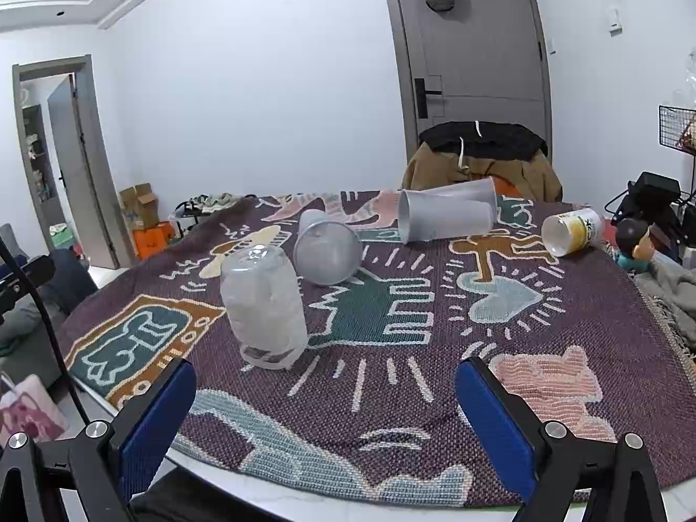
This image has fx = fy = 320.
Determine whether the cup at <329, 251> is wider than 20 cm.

no

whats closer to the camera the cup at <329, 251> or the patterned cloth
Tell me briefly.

Going with the patterned cloth.

